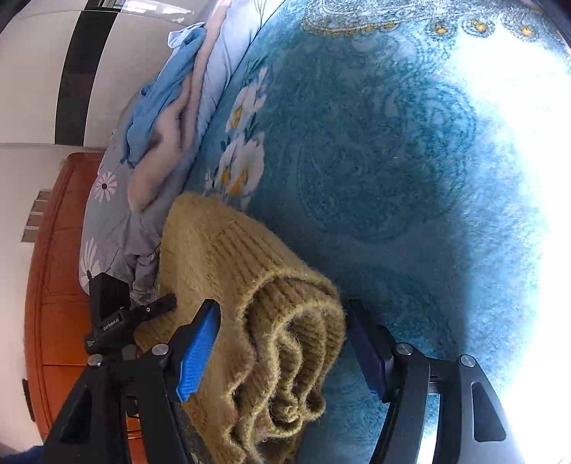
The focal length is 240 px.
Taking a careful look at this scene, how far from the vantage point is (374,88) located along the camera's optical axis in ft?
0.36

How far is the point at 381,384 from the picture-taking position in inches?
2.43

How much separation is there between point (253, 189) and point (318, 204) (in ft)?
0.27

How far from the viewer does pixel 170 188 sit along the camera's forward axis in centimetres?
38.0

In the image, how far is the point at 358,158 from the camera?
0.396ft

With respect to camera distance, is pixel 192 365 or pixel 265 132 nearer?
pixel 192 365

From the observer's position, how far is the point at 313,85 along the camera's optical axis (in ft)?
0.49

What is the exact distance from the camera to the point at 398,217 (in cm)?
10.1

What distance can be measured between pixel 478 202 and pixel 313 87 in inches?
5.38

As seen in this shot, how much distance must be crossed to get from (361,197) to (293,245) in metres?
0.06

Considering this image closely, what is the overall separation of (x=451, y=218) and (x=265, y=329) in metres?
0.09

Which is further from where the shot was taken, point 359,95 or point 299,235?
point 299,235

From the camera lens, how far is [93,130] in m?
1.10

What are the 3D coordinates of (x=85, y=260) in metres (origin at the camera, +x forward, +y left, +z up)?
(0.583, 0.690, -0.089)

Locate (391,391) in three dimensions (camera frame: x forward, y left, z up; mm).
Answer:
(59, -36, -52)

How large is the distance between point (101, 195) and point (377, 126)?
3.085 feet

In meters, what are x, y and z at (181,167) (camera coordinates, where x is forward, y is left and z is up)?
(0.341, 0.167, 0.106)

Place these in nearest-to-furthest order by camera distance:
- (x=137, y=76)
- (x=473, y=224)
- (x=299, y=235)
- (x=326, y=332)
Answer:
(x=473, y=224) → (x=326, y=332) → (x=299, y=235) → (x=137, y=76)

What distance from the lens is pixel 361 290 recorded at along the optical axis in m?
0.11

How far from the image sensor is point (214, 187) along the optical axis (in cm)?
28.1

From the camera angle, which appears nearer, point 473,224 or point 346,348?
point 473,224

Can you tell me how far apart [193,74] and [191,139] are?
101mm

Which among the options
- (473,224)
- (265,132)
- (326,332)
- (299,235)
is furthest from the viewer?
(265,132)
